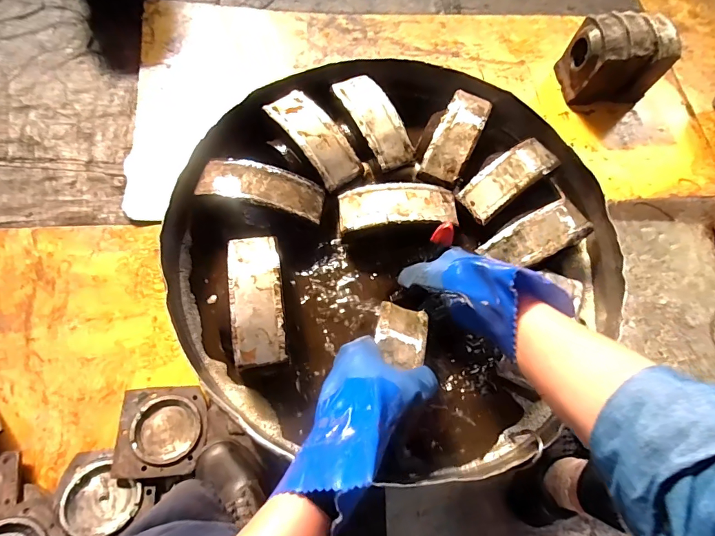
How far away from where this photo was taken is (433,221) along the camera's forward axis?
1.734ft

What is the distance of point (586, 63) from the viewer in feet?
3.38

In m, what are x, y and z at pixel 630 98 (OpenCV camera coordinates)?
(0.733, -0.456, 1.086)

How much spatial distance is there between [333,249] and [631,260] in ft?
2.38

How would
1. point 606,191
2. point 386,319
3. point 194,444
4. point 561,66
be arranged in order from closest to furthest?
point 386,319, point 194,444, point 606,191, point 561,66

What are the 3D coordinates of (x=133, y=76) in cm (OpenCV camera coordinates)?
(-60.8, -51.8, 109.7)

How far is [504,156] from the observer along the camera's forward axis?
0.56 metres

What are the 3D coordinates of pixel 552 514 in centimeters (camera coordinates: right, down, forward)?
(32.1, 40.6, 66.7)

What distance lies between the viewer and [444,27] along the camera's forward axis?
1218mm

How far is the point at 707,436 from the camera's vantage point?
23.7 centimetres

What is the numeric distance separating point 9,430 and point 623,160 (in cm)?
152.1

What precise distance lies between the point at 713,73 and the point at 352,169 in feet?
4.11

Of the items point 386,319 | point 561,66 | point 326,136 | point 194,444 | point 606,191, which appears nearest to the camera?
point 386,319

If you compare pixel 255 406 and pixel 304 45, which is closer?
pixel 255 406

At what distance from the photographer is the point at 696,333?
0.87 m

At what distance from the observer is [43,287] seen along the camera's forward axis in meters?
0.88

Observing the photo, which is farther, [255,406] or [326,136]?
[326,136]

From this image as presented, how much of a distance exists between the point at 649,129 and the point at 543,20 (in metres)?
0.47

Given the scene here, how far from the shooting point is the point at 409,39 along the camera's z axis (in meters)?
1.17

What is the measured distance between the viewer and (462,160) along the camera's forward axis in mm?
567

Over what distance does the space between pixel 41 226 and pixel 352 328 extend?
85.8cm

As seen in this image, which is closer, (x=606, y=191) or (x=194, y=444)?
(x=194, y=444)

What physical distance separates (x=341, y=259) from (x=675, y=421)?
39.2cm
